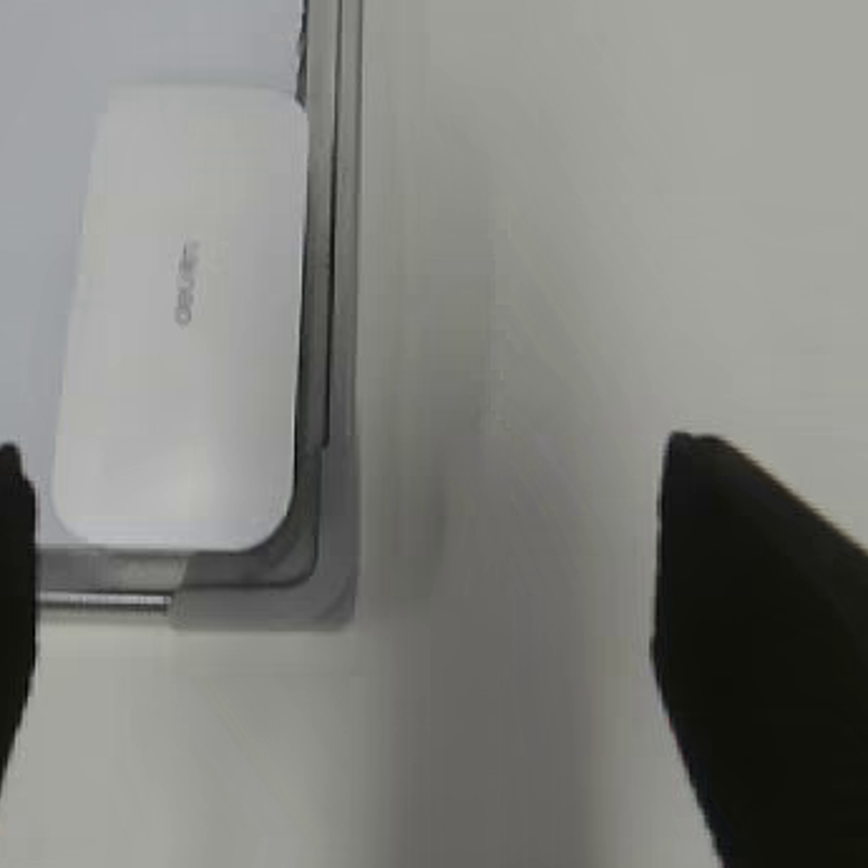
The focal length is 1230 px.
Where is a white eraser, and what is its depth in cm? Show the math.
Pixel: (174, 464)
Opposite edges: (71, 314), (297, 325)
Size in pixels = sqrt((297 - 71)**2 + (325 - 314)**2) = 226 px
Actual size ~ 6.3 cm
Depth = focal length * actual size / size in pixels = 1230 * 6.3 / 226 = 34.3 cm
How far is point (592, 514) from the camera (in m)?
0.34
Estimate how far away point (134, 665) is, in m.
0.32
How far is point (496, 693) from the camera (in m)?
0.32
